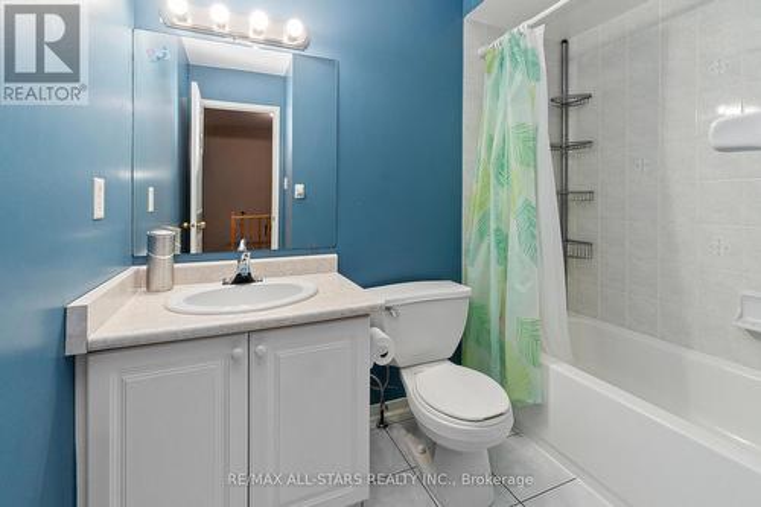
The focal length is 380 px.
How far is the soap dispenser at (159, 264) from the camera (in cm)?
141.8
